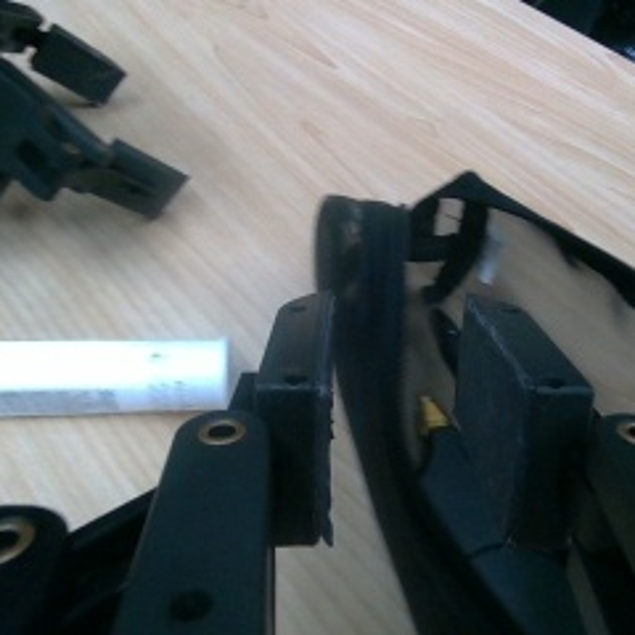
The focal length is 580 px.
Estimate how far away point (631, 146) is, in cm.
33.9
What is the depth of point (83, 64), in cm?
28.5
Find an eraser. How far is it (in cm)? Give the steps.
Location: (3, 377)
Endpoints: (82, 341), (83, 412)
Apparent span = √((83 - 82)² + (412 - 341)²) = 71 px
Actual span ≈ 2.3 cm
Depth = focal length × actual span / apparent span = 580 × 2.3 / 71 = 18.8 cm
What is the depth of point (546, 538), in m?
0.08
